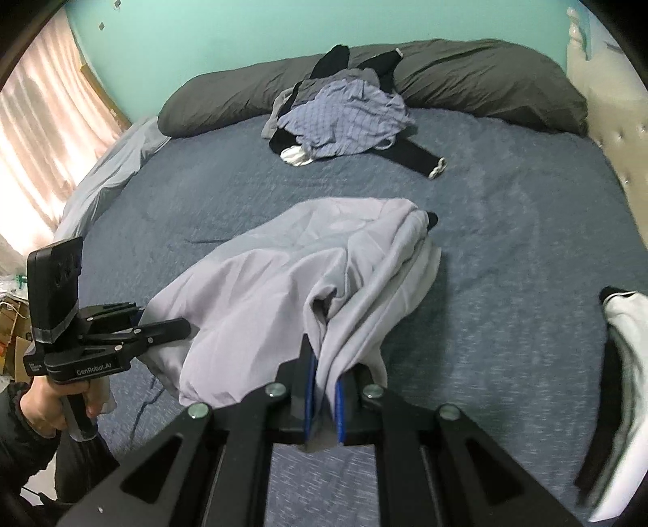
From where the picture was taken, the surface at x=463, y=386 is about 10.3 in away.
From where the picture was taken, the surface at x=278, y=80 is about 27.1 in away.
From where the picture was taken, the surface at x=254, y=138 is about 28.4 in away.
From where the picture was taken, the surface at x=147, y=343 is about 6.3 in away.
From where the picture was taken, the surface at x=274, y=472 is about 10.1 in away.
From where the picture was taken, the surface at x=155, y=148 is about 38.8 in away.
